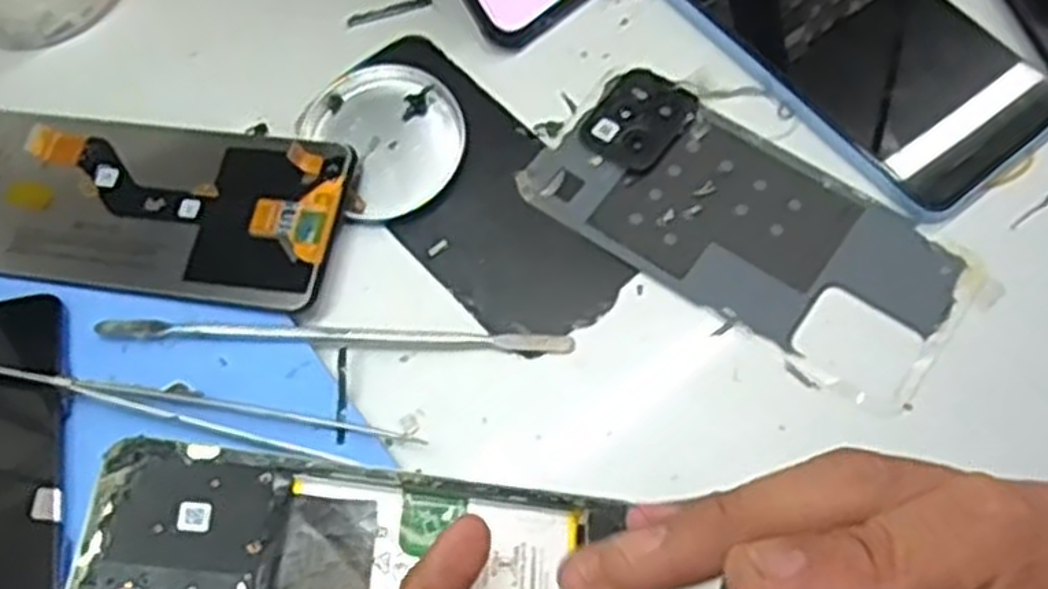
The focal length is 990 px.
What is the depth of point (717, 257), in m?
0.365
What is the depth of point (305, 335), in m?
0.351
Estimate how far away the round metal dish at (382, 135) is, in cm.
38.4
